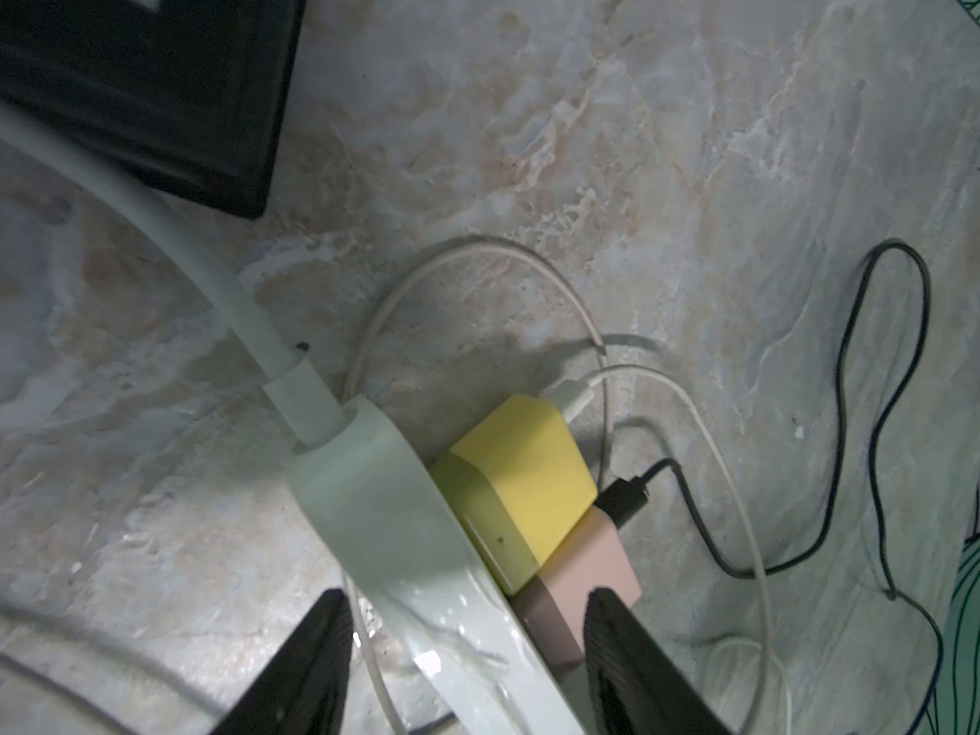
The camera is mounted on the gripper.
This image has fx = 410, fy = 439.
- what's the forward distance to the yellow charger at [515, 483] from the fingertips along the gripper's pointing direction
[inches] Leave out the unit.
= 1.3
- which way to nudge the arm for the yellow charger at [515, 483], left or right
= right
